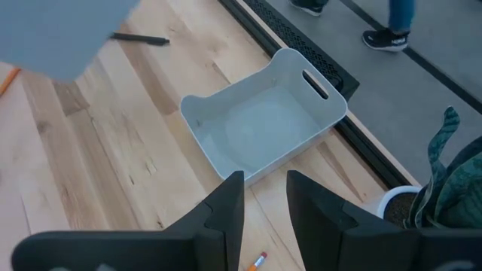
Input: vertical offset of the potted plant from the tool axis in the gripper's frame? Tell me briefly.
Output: Offset is 3.0 in down.
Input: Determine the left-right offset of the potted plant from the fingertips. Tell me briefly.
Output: About 6.6 in right, I think.
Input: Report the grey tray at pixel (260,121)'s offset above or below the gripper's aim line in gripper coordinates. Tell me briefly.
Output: Move the gripper 2.4 in down.
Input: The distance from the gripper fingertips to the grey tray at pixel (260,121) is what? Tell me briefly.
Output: I'd put it at 11.6 in.
